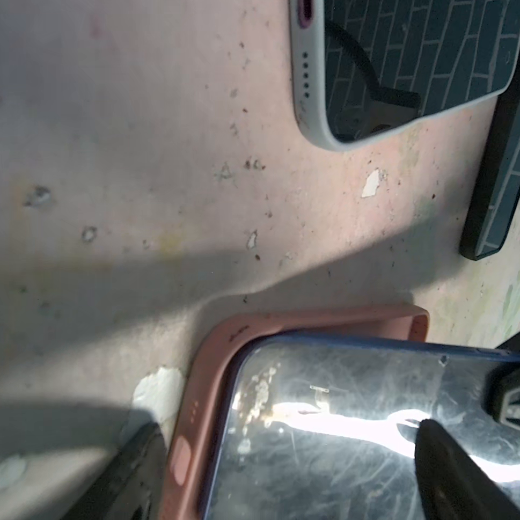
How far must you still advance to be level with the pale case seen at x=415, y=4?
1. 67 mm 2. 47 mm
1
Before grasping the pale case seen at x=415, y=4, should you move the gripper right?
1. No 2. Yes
2
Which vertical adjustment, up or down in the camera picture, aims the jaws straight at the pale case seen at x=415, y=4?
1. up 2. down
1
